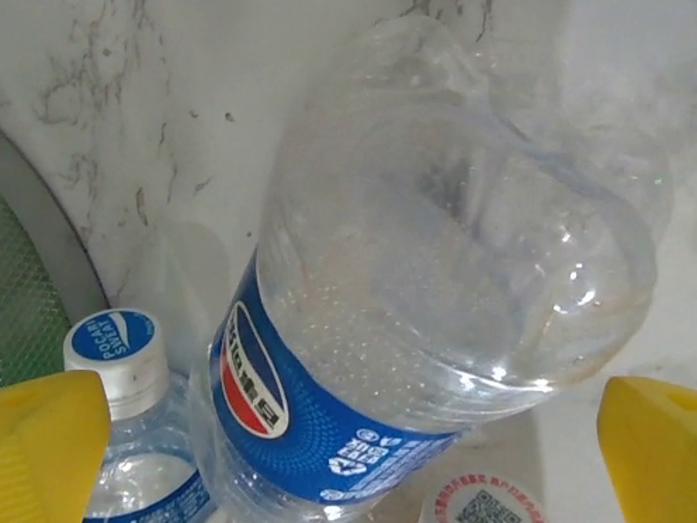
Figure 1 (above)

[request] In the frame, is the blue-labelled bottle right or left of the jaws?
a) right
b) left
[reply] b
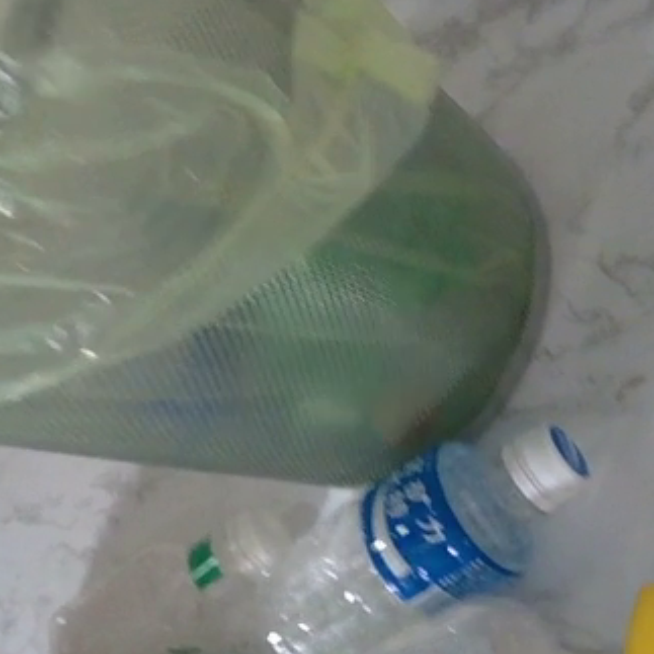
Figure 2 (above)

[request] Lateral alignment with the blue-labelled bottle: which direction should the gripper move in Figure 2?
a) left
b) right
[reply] b
